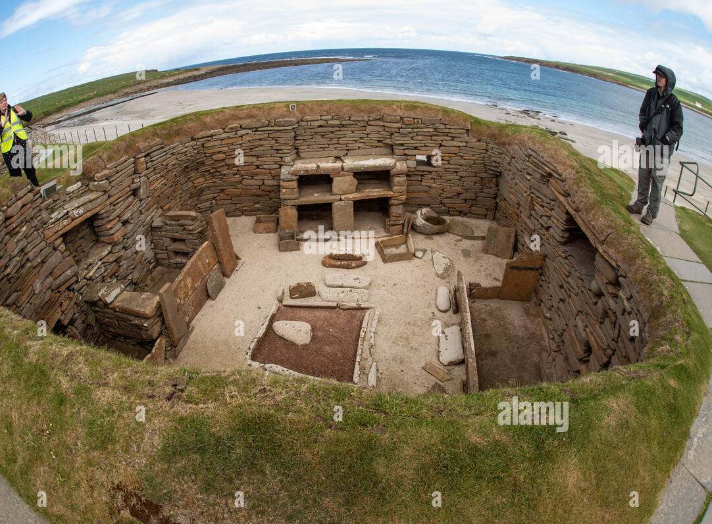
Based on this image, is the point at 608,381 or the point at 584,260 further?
the point at 584,260

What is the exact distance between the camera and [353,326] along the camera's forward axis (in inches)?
368

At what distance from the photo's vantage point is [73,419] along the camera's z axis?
4.11 metres

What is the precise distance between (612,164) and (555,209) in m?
6.23

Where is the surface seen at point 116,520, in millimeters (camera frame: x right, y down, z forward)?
(-2398, 2593, 3907)

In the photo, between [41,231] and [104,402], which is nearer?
[104,402]

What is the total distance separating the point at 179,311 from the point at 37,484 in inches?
205

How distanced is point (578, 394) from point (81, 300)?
9.68m

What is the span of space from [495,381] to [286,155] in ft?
30.4

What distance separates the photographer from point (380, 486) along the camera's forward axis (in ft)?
12.7

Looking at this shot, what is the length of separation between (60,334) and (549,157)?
11.8m

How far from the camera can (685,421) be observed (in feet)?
14.7

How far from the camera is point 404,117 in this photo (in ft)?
44.0

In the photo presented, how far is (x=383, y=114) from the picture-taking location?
13.6 metres

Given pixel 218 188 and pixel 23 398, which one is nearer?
pixel 23 398

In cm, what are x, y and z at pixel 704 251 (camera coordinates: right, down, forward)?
(601, -17, 732)

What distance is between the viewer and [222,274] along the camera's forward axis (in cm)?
1096

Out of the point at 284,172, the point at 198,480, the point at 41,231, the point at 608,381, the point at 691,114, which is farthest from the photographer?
the point at 691,114

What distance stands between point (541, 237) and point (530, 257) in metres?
0.66

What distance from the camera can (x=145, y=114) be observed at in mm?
22968

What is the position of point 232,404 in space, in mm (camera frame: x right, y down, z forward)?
(-1316, 1522, 4240)

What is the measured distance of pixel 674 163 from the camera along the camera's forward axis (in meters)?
24.2

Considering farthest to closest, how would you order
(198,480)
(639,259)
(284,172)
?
1. (284,172)
2. (639,259)
3. (198,480)
